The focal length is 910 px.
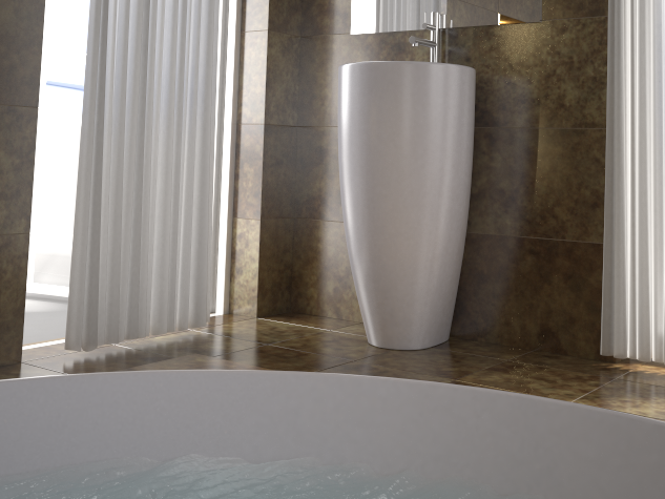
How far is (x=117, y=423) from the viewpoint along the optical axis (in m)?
1.63

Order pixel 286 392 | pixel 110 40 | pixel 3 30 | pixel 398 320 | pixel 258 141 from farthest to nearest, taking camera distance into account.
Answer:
pixel 258 141 > pixel 398 320 > pixel 110 40 > pixel 3 30 > pixel 286 392

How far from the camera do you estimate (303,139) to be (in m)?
3.55

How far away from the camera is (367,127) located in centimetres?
283

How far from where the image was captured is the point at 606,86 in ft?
9.25

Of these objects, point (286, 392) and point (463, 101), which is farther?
point (463, 101)

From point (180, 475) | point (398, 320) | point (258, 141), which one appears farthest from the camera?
point (258, 141)

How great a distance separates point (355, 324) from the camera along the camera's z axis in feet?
11.2

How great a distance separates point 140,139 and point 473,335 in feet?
4.22

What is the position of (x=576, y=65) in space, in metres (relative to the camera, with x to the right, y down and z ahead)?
(0.79, -0.59, 2.87)

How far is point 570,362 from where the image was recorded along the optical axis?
9.43 feet

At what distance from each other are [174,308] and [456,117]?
3.64ft

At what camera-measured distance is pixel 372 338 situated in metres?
3.02

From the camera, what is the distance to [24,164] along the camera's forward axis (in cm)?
258

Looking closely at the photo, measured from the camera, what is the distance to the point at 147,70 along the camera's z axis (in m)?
2.85

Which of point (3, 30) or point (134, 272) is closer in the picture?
point (3, 30)

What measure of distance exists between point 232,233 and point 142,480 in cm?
206

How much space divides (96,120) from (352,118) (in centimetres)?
79

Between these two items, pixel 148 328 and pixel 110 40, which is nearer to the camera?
pixel 110 40

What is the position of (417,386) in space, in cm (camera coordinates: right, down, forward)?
(15, 23, 167)

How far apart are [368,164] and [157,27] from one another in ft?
2.69

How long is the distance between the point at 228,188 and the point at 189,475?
2.03 metres

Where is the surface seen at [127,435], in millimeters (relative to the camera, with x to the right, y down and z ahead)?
(-344, 303, 1627)
